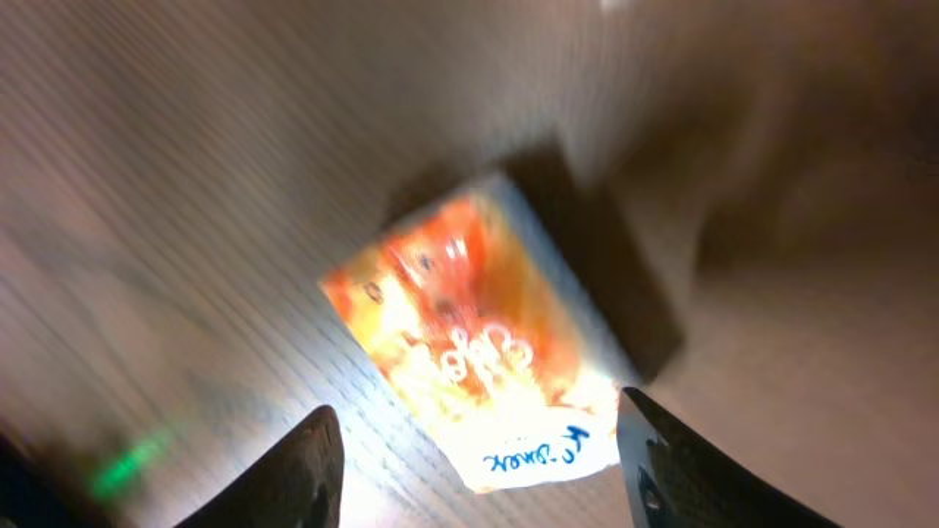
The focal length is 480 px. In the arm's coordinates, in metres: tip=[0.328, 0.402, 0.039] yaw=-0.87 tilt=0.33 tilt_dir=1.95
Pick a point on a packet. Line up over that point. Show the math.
Packet: at (471, 317)
Spot straight below the gripper: (490, 384)
Offset right in the picture ≈ -0.005 m
Offset up in the picture ≈ 0.017 m
Picture right, in the arm's axes = (cos(yaw), sin(yaw)) = (cos(-0.87), sin(-0.87)) = (0.645, -0.764)
Picture up, in the arm's axes = (-sin(yaw), cos(yaw)) = (0.764, 0.645)
Move = offset right × picture right + offset up × picture up = -0.005 × (0.645, -0.764) + 0.017 × (0.764, 0.645) = (0.010, 0.015) m
Goal = tip + move = (0.328, 0.402) + (0.010, 0.015) = (0.338, 0.417) m
Distance to move = √(0.010² + 0.015²) = 0.018 m
Lined up to begin with (within 0.02 m)? 0.018 < 0.02, so yes
